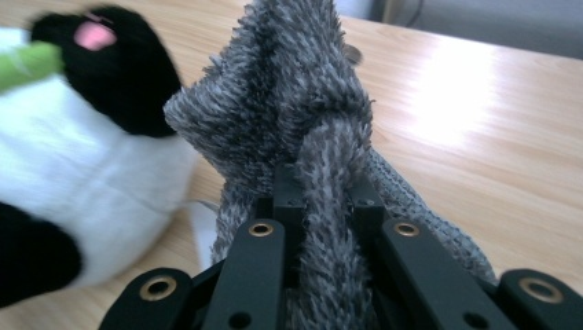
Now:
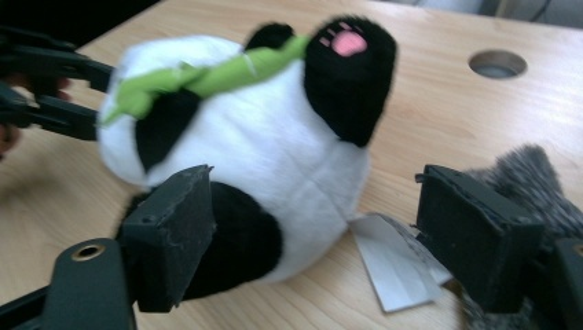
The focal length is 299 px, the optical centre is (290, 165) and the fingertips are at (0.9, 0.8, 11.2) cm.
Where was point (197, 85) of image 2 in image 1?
out of view
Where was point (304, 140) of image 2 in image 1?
[81, 140]
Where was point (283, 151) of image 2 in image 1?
[54, 154]
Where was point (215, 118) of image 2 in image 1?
out of view
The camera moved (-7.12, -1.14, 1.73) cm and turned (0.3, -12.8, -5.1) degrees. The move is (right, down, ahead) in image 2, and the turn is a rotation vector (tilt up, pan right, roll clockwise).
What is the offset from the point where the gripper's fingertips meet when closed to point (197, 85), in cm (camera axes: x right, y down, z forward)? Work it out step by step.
Match in image 1: out of view, so can't triangulate
Estimated depth ≈ 15.5 cm
Right of the camera = (x - centre x) * depth / focal length = (197 - 290) * 15.5 / 299 = -4.8 cm
Down from the camera = (y - centre y) * depth / focal length = (85 - 165) * 15.5 / 299 = -4.1 cm
From the fingertips = (right, down, depth) - fingertips = (-4.8, -4.1, 15.5) - (0.9, 0.8, 11.2) = (-5.7, -4.9, 4.3) cm
Between the fingers? no
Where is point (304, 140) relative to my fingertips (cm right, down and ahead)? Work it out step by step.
Match in image 1: (81, 140)
Lens distortion: small
Corrected for the turn = (81, 140) rotated by (-0.3, 12.8, 5.1) degrees = (171, 131)
Disparity in x = 171 - 304 = -133 px
Pixels from centre = 171 - 290 = -119 px
Depth = (focal length * move right - pixels from centre * move ahead) / disparity = (299 * (-7.12) - (-119) * 1.73) / (-133) = (-2128.88 - (-205.87)) / (-133) = -1923.01 / (-133) = 14.5 cm
Right of the camera = (x - centre x) * depth / focal length = (304 - 290) * 14.5 / 299 = 0.7 cm
Down from the camera = (y - centre y) * depth / focal length = (140 - 165) * 14.5 / 299 = -1.2 cm
From the fingertips = (right, down, depth) - fingertips = (0.7, -1.2, 14.5) - (0.9, 0.8, 11.2) = (-0.2, -2.0, 3.3) cm
Between the fingers? no
